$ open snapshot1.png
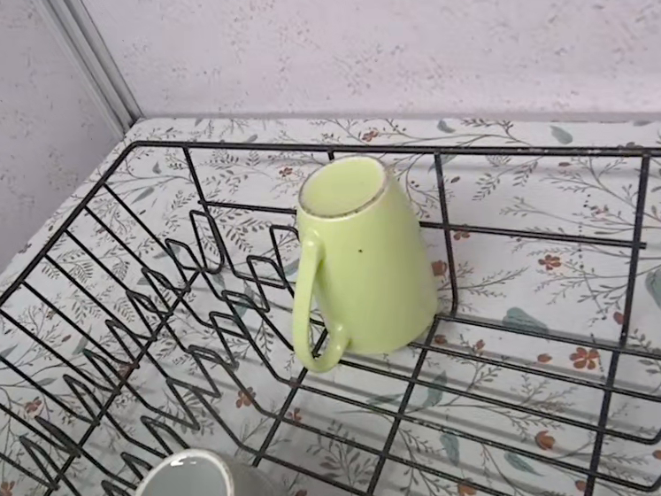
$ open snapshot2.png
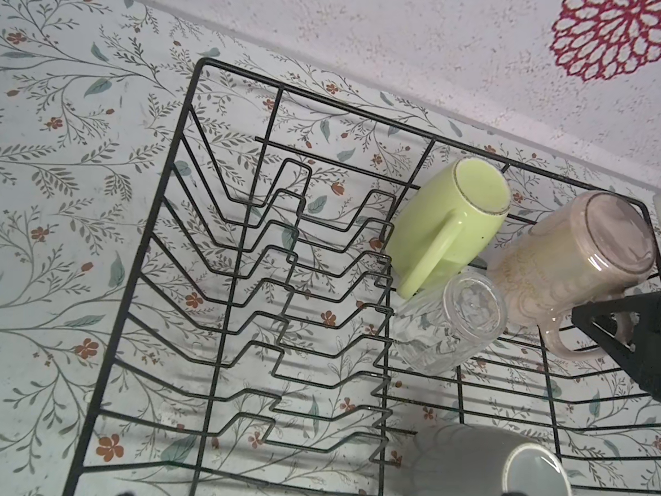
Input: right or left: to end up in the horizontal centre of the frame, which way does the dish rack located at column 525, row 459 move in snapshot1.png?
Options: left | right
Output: left
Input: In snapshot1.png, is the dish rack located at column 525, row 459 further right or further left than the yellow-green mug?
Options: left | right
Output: right
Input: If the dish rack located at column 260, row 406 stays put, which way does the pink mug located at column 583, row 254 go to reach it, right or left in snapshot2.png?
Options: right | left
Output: left
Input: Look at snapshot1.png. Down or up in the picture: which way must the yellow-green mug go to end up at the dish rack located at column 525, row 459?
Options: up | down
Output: down
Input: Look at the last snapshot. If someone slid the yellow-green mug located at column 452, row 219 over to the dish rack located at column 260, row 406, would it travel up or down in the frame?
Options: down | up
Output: down
